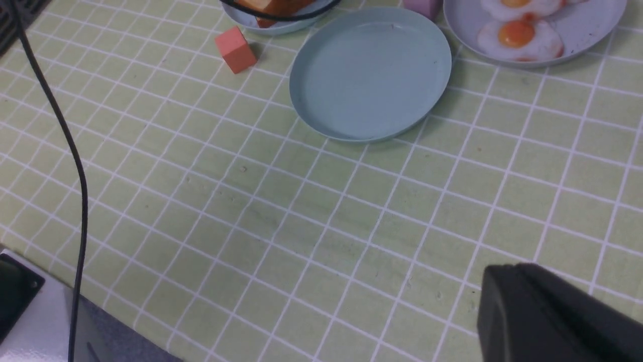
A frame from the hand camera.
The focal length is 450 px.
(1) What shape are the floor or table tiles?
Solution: The tiles are square.
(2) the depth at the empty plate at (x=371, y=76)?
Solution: about 54.0cm
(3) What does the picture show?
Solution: A tiled surface seen from above holds several dishes, some with food on them, and a couple of small blocks, with a dark cable at the left.
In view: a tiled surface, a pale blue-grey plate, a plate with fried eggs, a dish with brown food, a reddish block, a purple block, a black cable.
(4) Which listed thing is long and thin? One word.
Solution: Cable
